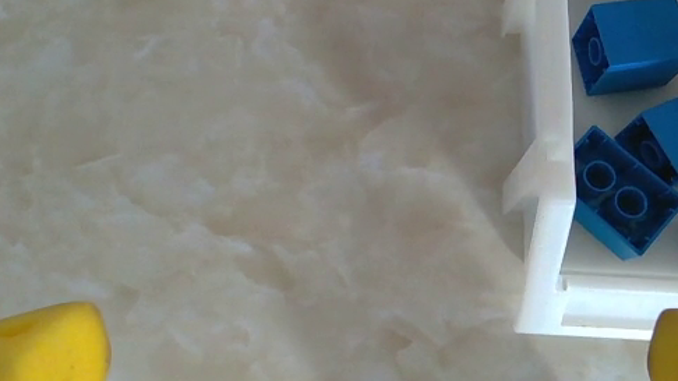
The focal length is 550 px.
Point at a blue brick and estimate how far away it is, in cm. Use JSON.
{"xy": [625, 207], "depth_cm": 22.8}
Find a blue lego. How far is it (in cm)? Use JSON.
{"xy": [635, 45], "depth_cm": 23.7}
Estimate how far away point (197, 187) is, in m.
0.260
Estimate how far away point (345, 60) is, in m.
0.279
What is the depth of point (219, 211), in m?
0.256
